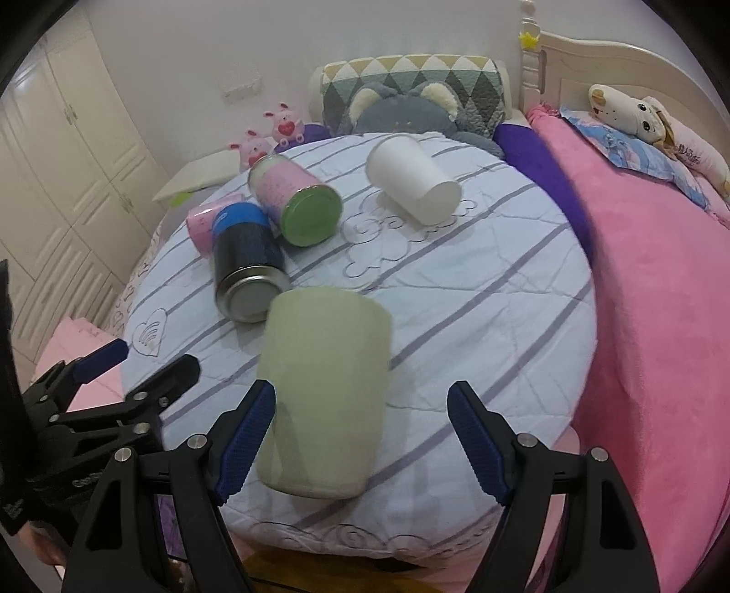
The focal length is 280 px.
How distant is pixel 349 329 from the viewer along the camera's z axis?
5.51 inches

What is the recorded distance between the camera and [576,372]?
0.520 feet

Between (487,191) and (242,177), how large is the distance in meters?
0.39

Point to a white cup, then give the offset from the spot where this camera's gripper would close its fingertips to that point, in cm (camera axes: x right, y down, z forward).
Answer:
[413, 180], offset (4.6, -15.3, 9.9)

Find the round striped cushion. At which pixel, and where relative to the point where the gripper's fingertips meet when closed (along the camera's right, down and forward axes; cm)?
(479, 319), offset (8.6, -3.1, 6.3)

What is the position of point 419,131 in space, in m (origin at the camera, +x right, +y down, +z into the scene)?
(0.179, -0.547, 0.710)

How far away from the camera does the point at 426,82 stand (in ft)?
2.17

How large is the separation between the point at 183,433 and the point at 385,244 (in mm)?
246

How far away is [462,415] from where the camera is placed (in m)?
0.10

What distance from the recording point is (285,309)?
0.479 ft

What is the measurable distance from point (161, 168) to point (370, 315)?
2176 millimetres

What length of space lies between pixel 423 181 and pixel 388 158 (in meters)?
0.05

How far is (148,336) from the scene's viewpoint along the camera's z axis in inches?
9.94

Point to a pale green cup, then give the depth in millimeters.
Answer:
[324, 392], 127 millimeters

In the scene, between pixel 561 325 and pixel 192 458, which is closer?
pixel 192 458

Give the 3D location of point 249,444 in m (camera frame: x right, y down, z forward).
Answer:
(-0.038, 0.045, 0.084)

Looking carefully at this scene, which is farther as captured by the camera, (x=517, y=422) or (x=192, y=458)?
(x=517, y=422)

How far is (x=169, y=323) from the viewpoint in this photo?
0.26m

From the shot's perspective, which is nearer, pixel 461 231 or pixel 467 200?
pixel 461 231

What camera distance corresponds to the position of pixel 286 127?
76.1 cm

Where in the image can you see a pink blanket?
[662,297]
